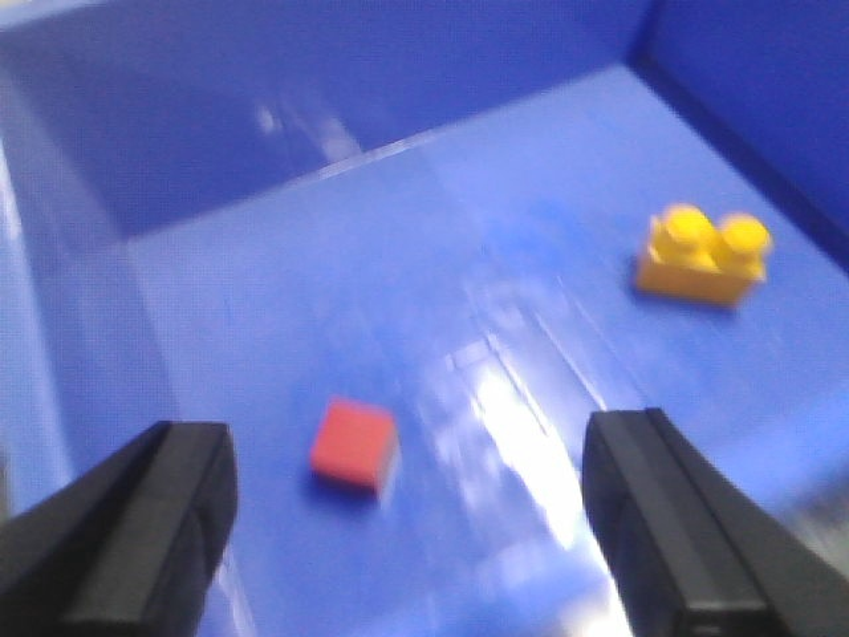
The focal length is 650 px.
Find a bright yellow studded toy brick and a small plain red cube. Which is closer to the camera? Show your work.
Bright yellow studded toy brick: pixel (702, 256), depth ~ 37.1 cm
Small plain red cube: pixel (356, 445), depth ~ 32.1 cm
Comparison: 32.1 < 37.1
Answer: small plain red cube
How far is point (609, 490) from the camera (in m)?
0.10
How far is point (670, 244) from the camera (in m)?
0.37
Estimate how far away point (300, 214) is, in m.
0.45
